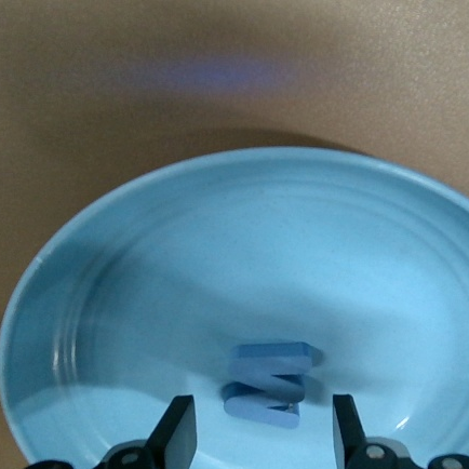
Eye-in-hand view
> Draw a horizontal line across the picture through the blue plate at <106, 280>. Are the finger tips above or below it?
below
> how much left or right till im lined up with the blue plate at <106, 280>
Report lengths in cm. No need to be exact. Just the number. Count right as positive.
-5
